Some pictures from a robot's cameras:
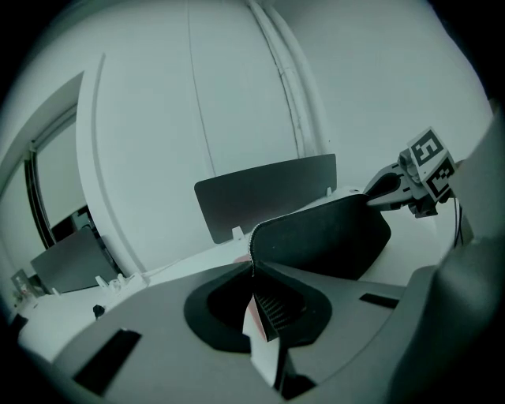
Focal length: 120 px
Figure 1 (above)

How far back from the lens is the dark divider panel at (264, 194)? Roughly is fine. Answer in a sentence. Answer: From the lens, the dark divider panel at (264, 194) is about 463mm away.
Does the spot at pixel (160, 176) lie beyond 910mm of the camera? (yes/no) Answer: no
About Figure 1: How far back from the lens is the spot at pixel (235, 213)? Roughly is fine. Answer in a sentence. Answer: The distance between the camera and the spot at pixel (235, 213) comes out to 426mm.
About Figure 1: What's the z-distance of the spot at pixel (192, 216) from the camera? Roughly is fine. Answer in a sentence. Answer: The depth of the spot at pixel (192, 216) is 465mm.
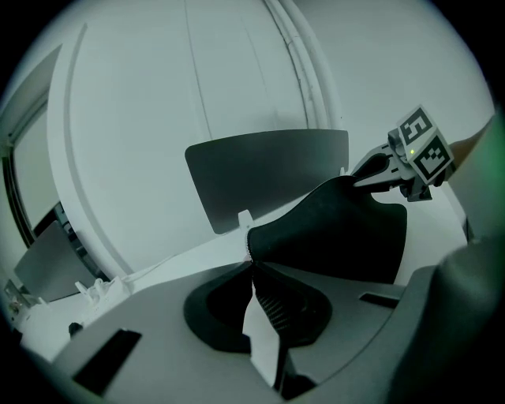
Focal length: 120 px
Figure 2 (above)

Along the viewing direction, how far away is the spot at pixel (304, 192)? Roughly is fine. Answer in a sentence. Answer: From the viewpoint of this photo, the spot at pixel (304, 192) is 448mm away.
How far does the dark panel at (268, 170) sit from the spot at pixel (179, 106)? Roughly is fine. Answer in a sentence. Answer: distance from the spot at pixel (179, 106) to the dark panel at (268, 170) is roughly 341mm
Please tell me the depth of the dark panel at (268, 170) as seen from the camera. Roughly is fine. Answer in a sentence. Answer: The distance between the camera and the dark panel at (268, 170) comes out to 334mm.
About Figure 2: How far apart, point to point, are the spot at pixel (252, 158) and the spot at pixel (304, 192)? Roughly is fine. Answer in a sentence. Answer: The 3D distance between the spot at pixel (252, 158) and the spot at pixel (304, 192) comes to 265mm.
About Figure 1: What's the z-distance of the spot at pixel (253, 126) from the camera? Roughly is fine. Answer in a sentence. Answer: The photo places the spot at pixel (253, 126) at a depth of 521mm.
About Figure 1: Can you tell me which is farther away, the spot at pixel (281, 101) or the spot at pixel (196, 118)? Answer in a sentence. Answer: Seen from the camera, of the spot at pixel (281, 101) and the spot at pixel (196, 118) the further one is the spot at pixel (281, 101).
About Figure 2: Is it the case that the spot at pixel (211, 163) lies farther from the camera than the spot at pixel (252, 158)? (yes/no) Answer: no
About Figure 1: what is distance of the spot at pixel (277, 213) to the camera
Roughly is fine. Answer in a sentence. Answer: The photo places the spot at pixel (277, 213) at a depth of 515mm.
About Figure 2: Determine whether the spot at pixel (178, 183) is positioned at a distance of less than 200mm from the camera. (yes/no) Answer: no
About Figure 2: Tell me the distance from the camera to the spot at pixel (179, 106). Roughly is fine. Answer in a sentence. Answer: The photo places the spot at pixel (179, 106) at a depth of 268mm.
